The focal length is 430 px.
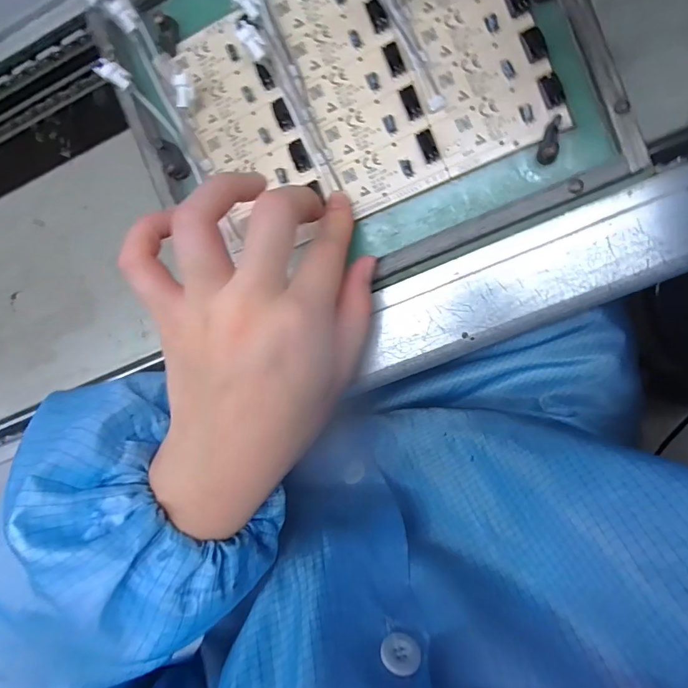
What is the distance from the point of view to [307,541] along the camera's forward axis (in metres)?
0.28

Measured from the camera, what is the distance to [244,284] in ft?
0.58

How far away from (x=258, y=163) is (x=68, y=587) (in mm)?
210

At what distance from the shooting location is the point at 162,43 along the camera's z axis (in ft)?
0.77

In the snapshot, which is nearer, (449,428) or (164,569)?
(164,569)

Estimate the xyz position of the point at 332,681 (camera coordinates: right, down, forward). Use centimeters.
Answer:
(-0.3, 14.9, 20.7)

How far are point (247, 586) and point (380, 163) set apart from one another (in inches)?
8.56

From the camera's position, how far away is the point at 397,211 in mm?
228

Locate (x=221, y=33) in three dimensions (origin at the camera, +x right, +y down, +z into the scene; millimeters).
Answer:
(-66, -171, 233)

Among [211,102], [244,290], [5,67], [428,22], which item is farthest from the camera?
[5,67]

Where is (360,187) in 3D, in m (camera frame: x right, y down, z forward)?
(0.011, -0.085, 0.229)

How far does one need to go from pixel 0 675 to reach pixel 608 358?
1.559 ft

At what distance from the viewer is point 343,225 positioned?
8.50 inches

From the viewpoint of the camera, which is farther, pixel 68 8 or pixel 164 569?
pixel 68 8

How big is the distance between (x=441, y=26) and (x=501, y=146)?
0.07 m

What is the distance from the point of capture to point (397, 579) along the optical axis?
25.9cm

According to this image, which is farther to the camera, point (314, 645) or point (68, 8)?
point (68, 8)

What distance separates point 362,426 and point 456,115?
0.26m

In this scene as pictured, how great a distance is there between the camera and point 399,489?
0.33m

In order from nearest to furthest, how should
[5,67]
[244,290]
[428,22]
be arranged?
[244,290] → [428,22] → [5,67]

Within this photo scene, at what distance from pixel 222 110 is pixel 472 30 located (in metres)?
0.14

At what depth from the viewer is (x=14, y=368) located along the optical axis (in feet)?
1.47

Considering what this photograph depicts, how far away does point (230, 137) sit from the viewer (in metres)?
0.24
